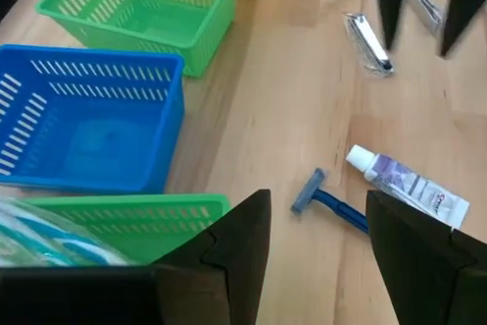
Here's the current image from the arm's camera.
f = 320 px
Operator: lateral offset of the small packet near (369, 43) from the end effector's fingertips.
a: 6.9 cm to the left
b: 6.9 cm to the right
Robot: b: 6.9 cm to the right
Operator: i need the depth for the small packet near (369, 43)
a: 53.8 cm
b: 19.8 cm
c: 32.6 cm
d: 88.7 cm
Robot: c: 32.6 cm
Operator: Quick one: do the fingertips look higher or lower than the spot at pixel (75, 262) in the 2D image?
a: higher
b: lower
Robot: a: higher
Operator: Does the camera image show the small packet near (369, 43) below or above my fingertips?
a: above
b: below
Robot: a: above
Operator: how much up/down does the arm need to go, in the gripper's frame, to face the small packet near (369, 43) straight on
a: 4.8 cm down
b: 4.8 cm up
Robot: b: 4.8 cm up
